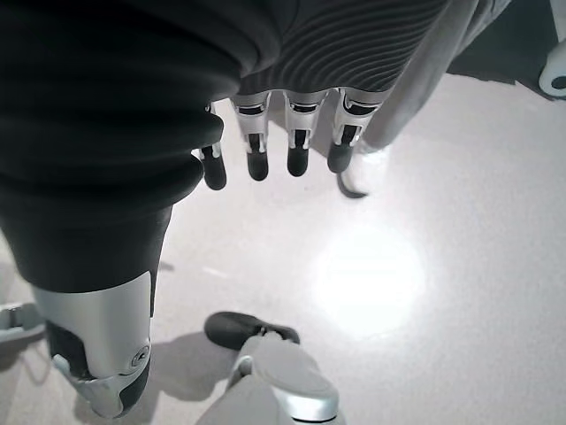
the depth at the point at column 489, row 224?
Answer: Roughly 654 mm.
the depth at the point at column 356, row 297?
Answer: Roughly 611 mm.
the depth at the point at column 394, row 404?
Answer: Roughly 563 mm.
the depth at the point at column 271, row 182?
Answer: Roughly 672 mm.
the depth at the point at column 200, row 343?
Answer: Roughly 587 mm.
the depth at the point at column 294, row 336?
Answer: Roughly 588 mm.
